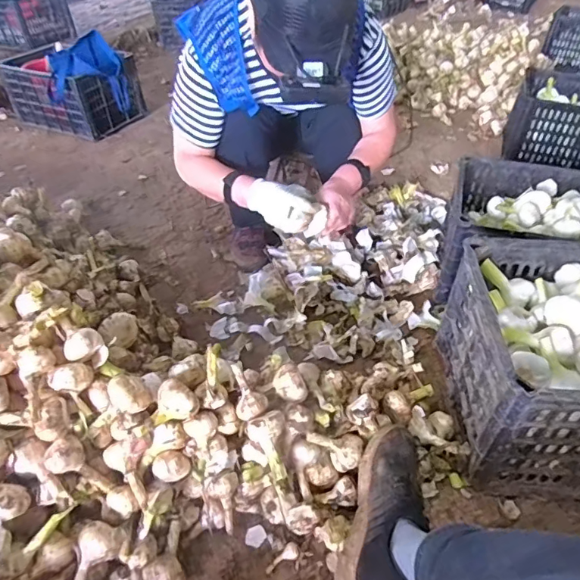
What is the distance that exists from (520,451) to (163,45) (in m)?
2.496

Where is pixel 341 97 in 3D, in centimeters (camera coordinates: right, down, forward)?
(8.0, -29.7, 73.7)

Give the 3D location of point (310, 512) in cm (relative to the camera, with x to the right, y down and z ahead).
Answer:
(2.9, 32.3, 69.4)

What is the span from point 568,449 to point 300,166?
106.4cm

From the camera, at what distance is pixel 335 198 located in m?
0.939

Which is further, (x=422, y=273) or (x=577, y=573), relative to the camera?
(x=422, y=273)

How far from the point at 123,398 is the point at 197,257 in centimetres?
60.2

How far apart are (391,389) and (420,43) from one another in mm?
1675

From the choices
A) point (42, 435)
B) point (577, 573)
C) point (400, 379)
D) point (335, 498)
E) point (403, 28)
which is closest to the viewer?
point (577, 573)

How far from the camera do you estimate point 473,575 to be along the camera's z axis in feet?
1.635

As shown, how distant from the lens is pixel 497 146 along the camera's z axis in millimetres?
1620

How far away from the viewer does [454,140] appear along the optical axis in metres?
1.618

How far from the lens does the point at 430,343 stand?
990 mm

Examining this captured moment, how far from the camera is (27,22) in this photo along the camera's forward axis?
2.121 meters

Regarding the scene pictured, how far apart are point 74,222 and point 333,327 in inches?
27.66

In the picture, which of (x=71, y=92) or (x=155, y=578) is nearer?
(x=155, y=578)

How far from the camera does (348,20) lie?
715mm

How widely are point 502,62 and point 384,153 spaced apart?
1.085m

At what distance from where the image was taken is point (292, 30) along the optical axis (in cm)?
70.3

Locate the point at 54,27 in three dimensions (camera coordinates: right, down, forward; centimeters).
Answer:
(-109.7, -122.4, 223.2)

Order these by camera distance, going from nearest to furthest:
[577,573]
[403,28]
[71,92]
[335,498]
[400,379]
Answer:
1. [577,573]
2. [335,498]
3. [400,379]
4. [71,92]
5. [403,28]

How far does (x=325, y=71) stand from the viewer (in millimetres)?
741
